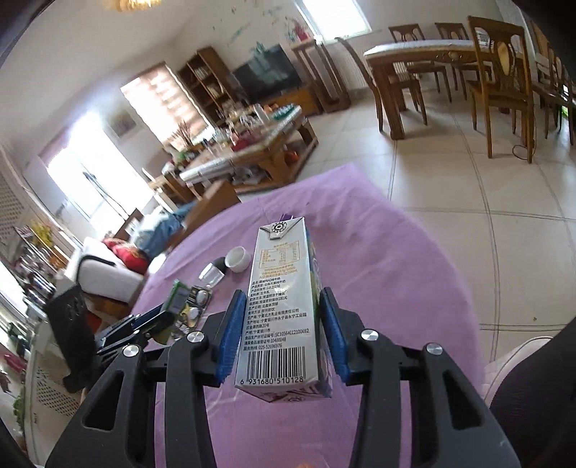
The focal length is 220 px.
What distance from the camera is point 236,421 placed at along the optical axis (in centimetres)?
16.4

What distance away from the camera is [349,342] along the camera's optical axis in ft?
0.25

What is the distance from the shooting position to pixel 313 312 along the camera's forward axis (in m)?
0.10

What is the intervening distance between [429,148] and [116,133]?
13.362 feet

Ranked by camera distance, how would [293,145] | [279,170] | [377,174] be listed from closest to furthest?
[377,174] → [279,170] → [293,145]

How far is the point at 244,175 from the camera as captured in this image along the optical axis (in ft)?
6.88

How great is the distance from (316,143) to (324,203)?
2.02m

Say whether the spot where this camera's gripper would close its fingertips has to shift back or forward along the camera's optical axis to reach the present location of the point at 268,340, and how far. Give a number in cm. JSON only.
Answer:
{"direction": "back", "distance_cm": 3.4}

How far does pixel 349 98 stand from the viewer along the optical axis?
250.4cm

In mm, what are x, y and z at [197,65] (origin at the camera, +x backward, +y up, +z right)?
(-2840, 3152, -1536)

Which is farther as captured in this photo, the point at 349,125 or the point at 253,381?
the point at 349,125

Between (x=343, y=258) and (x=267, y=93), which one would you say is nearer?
(x=343, y=258)

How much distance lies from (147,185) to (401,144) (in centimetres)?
352.5

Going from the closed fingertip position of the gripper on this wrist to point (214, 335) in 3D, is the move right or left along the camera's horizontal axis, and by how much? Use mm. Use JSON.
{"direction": "left", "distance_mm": 29}

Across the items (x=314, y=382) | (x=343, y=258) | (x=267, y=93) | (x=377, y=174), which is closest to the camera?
(x=314, y=382)

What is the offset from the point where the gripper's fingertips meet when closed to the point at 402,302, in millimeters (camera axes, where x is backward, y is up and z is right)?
(-39, -17, 103)

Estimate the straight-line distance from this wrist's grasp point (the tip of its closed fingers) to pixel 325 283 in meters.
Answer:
0.10

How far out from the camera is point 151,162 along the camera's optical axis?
302.8cm

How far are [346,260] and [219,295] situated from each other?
0.579ft

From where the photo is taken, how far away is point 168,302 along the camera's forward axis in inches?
8.92

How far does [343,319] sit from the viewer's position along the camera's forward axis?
89 millimetres

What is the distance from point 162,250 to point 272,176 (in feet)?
3.63

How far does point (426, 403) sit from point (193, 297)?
1.000 ft

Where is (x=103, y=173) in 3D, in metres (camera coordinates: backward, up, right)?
(-2.469, 1.037, -2.758)

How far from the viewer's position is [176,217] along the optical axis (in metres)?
1.04

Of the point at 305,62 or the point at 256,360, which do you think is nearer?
the point at 256,360

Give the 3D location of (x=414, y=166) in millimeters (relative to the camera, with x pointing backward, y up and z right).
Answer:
(-1246, 498, 877)
